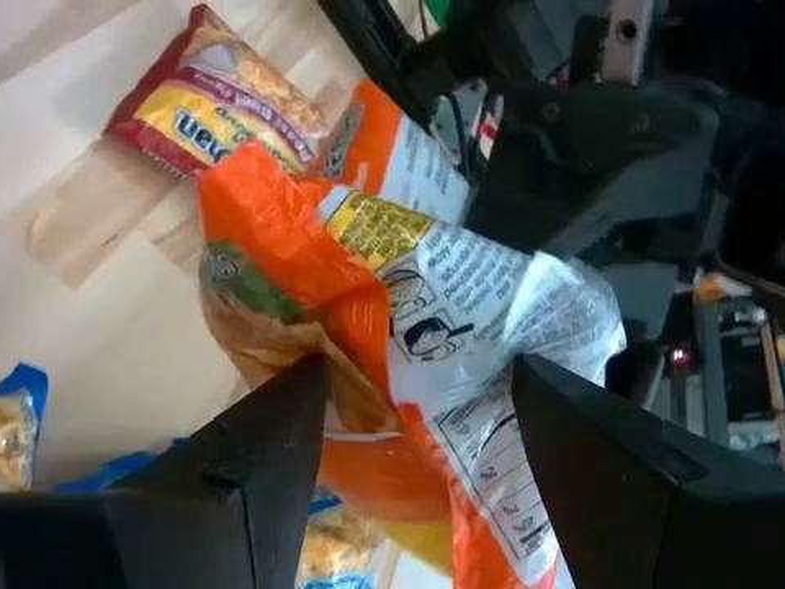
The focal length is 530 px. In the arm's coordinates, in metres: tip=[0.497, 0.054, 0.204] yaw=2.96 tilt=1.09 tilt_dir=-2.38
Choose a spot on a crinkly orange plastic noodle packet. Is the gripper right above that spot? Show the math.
Crinkly orange plastic noodle packet: pixel (403, 346)
Going straight down, the gripper lands at: (436, 386)
Error right in the image ≈ -0.015 m
Error up in the image ≈ 0.004 m
Image right, in the arm's axes = (cos(yaw), sin(yaw)) = (cos(2.96), sin(2.96)) = (-0.984, 0.181)
Image up, in the arm's axes = (-sin(yaw), cos(yaw)) = (-0.181, -0.984)
Move = error right · image right + error up · image up = -0.015 · (-0.984, 0.181) + 0.004 · (-0.181, -0.984) = (0.014, -0.007) m
New position = tip + move = (0.497, 0.054) + (0.014, -0.007) = (0.511, 0.047) m
Distance to move = √(0.014² + (-0.007)²) = 0.016 m
Lined up (within 0.02 m)? 0.016 < 0.02, so yes
